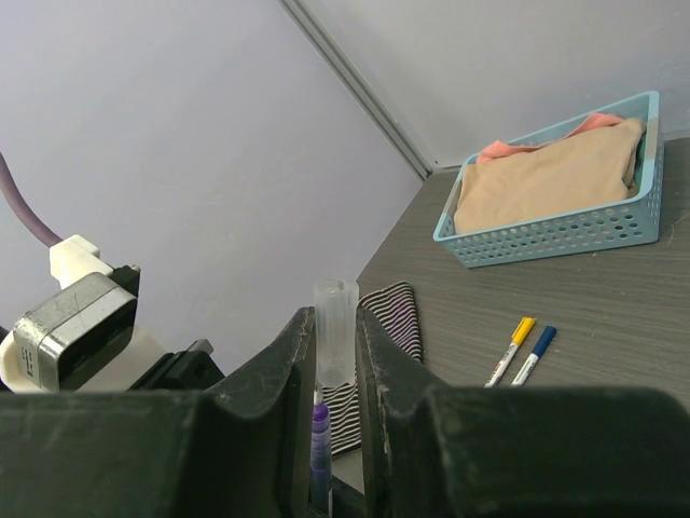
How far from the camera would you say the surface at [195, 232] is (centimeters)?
79.9
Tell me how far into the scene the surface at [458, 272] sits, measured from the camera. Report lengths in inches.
27.8
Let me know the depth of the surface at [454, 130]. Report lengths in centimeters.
88.5
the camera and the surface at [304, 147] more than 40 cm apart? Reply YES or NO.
YES
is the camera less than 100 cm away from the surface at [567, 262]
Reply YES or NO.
YES
